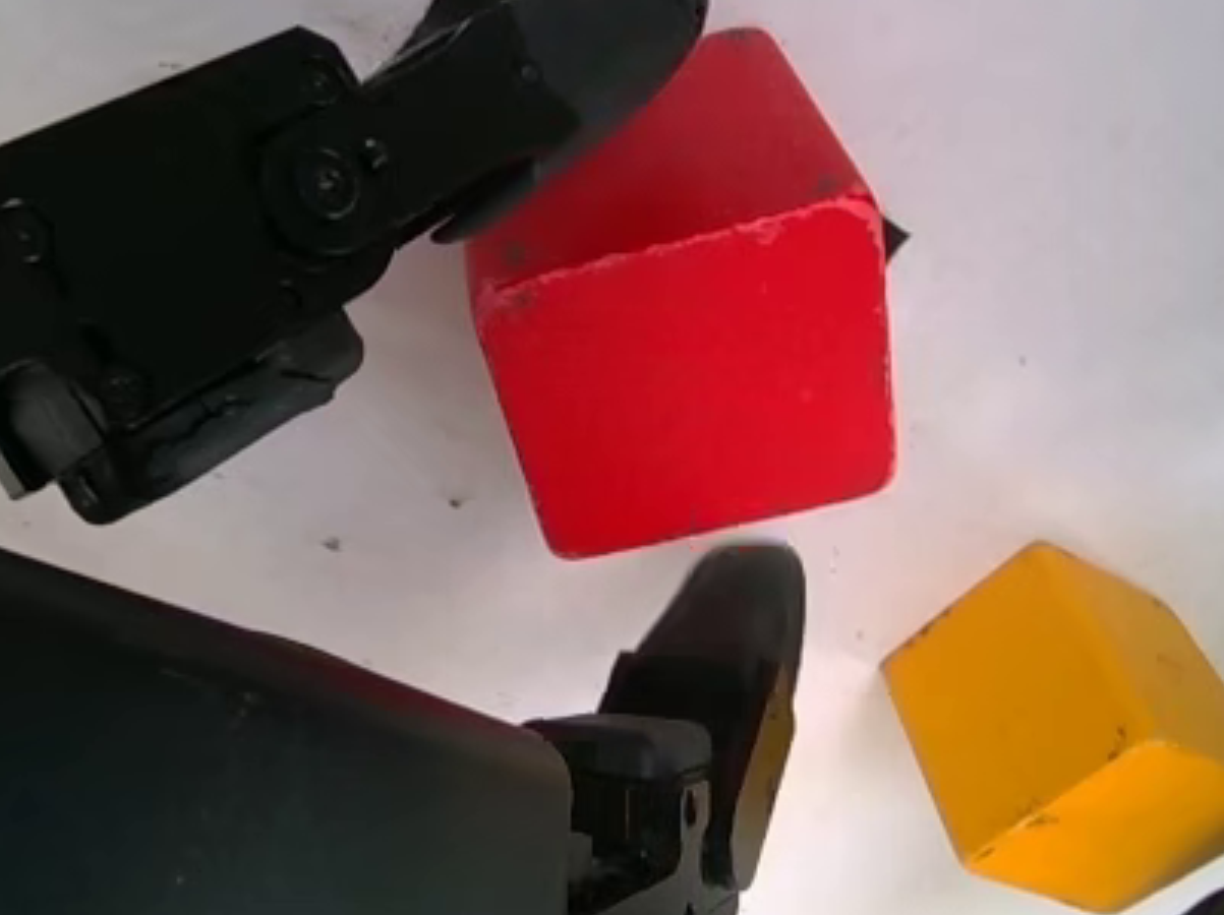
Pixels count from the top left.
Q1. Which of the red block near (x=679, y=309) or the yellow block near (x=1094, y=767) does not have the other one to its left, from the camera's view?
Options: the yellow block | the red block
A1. the red block

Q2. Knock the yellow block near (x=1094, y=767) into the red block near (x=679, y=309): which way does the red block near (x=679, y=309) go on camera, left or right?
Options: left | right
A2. left

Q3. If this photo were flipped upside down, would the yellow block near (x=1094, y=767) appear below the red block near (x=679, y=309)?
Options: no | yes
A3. no

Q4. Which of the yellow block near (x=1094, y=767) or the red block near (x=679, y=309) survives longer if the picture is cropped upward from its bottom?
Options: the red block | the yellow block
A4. the red block

